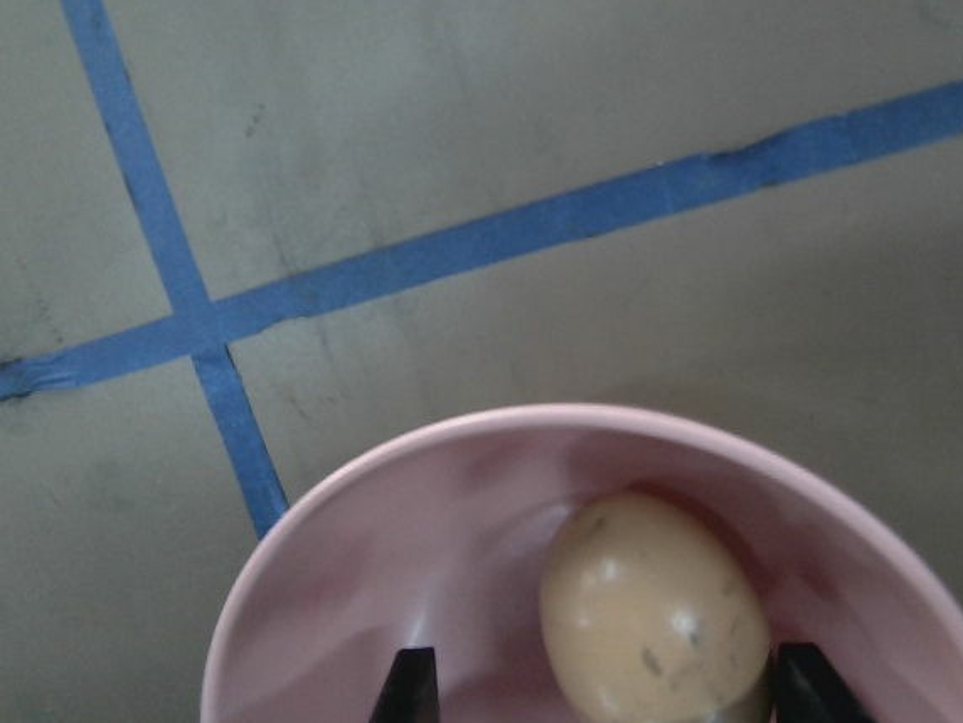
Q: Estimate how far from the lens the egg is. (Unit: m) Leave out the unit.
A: 0.137
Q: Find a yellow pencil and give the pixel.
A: No yellow pencil in this image.
